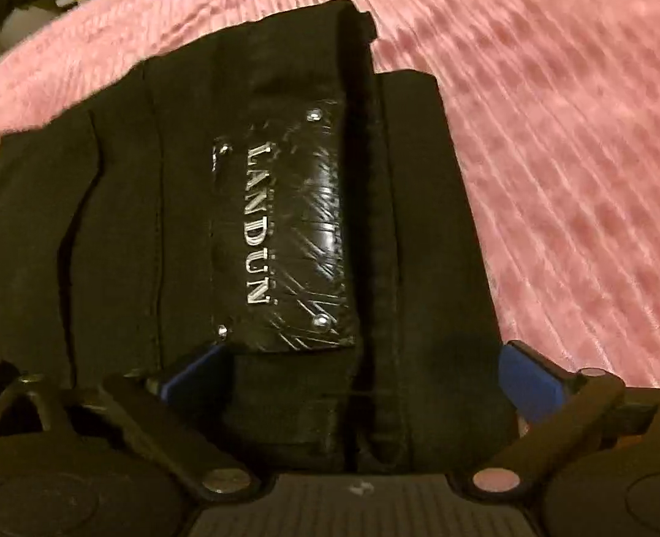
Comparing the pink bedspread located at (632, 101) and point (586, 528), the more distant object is the pink bedspread located at (632, 101).
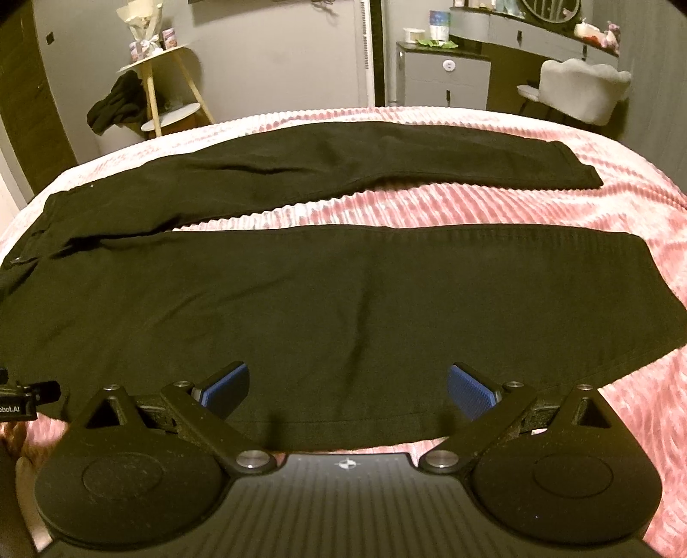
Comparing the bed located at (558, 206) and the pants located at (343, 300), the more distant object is the bed.
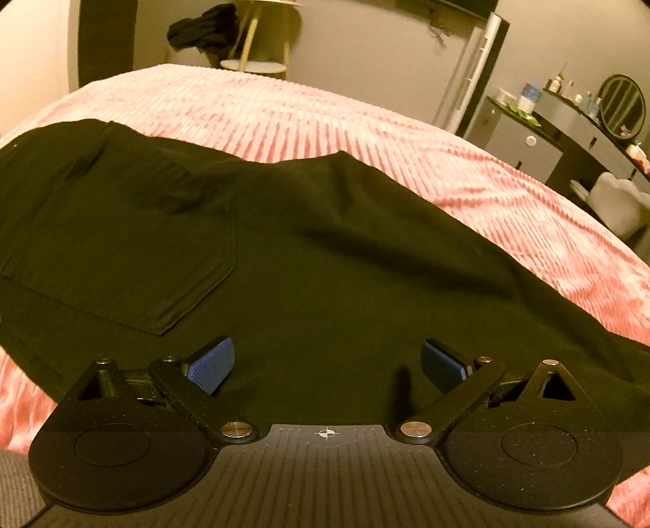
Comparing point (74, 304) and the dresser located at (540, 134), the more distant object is the dresser located at (540, 134).
